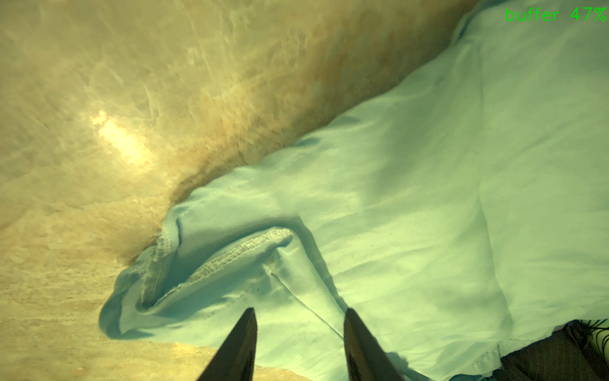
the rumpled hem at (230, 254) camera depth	121 millimetres
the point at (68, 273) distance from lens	121 millimetres
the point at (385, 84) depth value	95 millimetres
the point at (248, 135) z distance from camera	97 millimetres
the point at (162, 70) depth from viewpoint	78 millimetres
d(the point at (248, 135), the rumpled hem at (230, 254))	63 millimetres
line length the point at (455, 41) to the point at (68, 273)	224 millimetres
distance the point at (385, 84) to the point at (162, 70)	90 millimetres
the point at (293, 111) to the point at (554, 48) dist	124 millimetres
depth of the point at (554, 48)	99 millimetres
